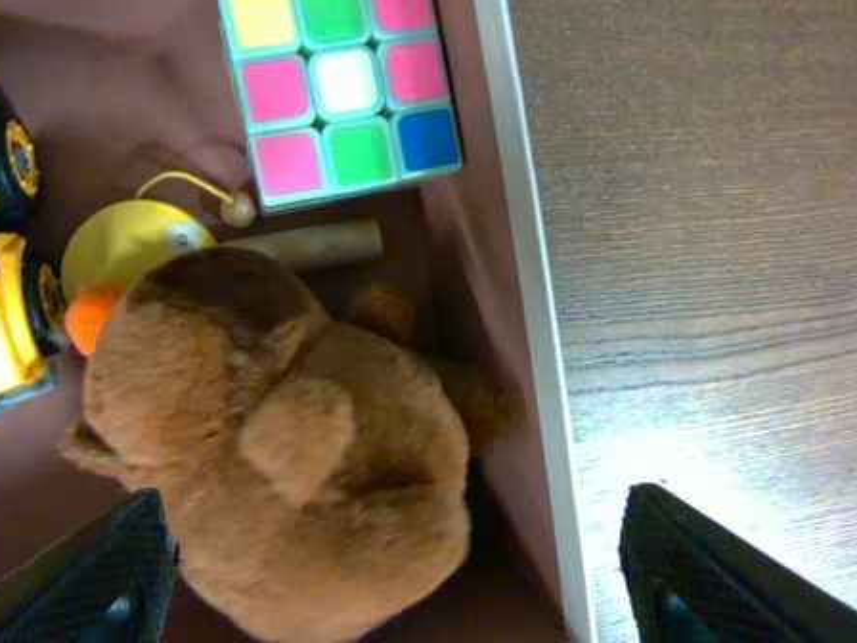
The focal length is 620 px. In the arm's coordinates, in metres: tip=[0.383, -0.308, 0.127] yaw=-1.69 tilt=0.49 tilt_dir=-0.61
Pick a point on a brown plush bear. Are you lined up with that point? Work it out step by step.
Brown plush bear: at (297, 454)
Where the gripper would land: (348, 442)
Offset right in the image ≈ -0.012 m
Offset up in the image ≈ -0.002 m
Image right, in the arm's axes = (cos(yaw), sin(yaw)) = (cos(-1.69), sin(-1.69)) = (-0.119, -0.993)
Image up, in the arm's axes = (-sin(yaw), cos(yaw)) = (0.993, -0.119)
Move = offset right * image right + offset up * image up = -0.012 * (-0.119, -0.993) + (-0.002) * (0.993, -0.119) = (-0.001, 0.012) m
Target = tip + move = (0.383, -0.308) + (-0.001, 0.012) = (0.382, -0.296) m
Length of the move = sqrt((-0.001)^2 + 0.012^2) = 0.012 m
Lined up (within 0.02 m)? 0.012 < 0.02, so yes
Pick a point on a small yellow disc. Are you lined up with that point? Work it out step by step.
Small yellow disc: at (125, 251)
Where the gripper would land: (348, 442)
Offset right in the image ≈ -0.060 m
Offset up in the image ≈ 0.045 m
Image right, in the arm's axes = (cos(yaw), sin(yaw)) = (cos(-1.69), sin(-1.69)) = (-0.119, -0.993)
Image up, in the arm's axes = (-sin(yaw), cos(yaw)) = (0.993, -0.119)
Move = offset right * image right + offset up * image up = -0.060 * (-0.119, -0.993) + 0.045 * (0.993, -0.119) = (0.052, 0.054) m
Target = tip + move = (0.383, -0.308) + (0.052, 0.054) = (0.435, -0.254) m
Length of the move = sqrt(0.052^2 + 0.054^2) = 0.075 m
Lined up (within 0.02 m)? 0.075 >= 0.02, so no
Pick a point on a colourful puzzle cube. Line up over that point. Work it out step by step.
Colourful puzzle cube: at (341, 85)
Where the gripper would land: (348, 442)
Offset right in the image ≈ 0.002 m
Offset up in the image ≈ 0.088 m
Image right, in the arm's axes = (cos(yaw), sin(yaw)) = (cos(-1.69), sin(-1.69)) = (-0.119, -0.993)
Image up, in the arm's axes = (-sin(yaw), cos(yaw)) = (0.993, -0.119)
Move = offset right * image right + offset up * image up = 0.002 * (-0.119, -0.993) + 0.088 * (0.993, -0.119) = (0.087, -0.012) m
Target = tip + move = (0.383, -0.308) + (0.087, -0.012) = (0.470, -0.320) m
Length of the move = sqrt(0.087^2 + (-0.012)^2) = 0.088 m
Lined up already (within 0.02 m)? 0.088 >= 0.02, so no
